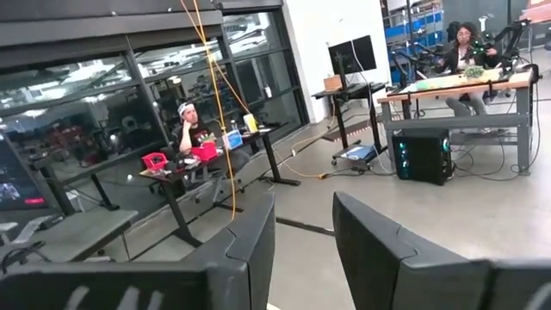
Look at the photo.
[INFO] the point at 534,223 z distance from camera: 1.95 m
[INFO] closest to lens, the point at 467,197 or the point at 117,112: the point at 467,197
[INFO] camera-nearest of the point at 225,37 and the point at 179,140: the point at 179,140
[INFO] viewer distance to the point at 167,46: 4.05 m
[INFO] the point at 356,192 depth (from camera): 3.04 m
